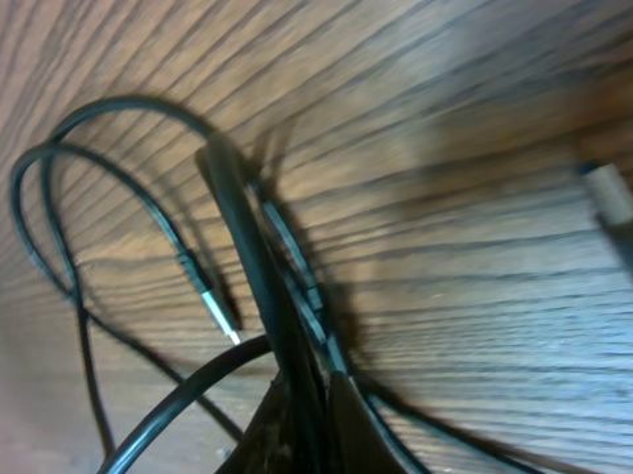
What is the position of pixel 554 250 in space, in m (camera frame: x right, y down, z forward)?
(0.057, 0.003, 0.101)

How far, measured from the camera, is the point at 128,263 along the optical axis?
198 millimetres

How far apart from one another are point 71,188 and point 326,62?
14.5 cm

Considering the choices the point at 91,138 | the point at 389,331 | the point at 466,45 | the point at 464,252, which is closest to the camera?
the point at 466,45

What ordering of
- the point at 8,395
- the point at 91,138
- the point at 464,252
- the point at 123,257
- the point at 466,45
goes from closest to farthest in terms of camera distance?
the point at 466,45, the point at 464,252, the point at 91,138, the point at 123,257, the point at 8,395

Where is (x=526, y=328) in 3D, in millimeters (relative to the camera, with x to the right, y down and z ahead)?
(56, 24, 112)

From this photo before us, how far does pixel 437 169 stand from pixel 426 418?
88 millimetres

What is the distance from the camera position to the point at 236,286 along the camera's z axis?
0.17 m

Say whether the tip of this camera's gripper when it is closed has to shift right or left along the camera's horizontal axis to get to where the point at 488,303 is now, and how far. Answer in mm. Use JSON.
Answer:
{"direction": "right", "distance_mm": 45}

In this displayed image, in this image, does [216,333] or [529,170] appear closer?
[529,170]

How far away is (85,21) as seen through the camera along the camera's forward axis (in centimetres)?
14.7

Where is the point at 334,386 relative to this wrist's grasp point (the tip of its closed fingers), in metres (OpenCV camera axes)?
(0.002, -0.005, -0.013)

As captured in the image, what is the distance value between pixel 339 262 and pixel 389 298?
19 mm

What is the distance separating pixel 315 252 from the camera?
0.14m

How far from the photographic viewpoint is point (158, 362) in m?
0.23

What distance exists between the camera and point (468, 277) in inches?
4.51

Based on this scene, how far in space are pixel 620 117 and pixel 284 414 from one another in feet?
0.28

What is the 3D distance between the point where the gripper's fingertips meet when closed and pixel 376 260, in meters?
0.05

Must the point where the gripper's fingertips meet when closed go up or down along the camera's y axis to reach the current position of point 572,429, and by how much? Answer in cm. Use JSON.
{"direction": "down", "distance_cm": 2.0}

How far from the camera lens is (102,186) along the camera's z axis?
183mm

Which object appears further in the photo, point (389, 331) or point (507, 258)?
point (389, 331)

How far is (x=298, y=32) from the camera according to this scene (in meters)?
0.11

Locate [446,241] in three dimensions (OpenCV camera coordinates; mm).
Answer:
(35, 1, 114)

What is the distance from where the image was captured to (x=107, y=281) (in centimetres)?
21.5

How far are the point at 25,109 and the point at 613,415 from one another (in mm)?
243

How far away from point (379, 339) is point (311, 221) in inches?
1.76

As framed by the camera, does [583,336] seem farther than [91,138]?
No
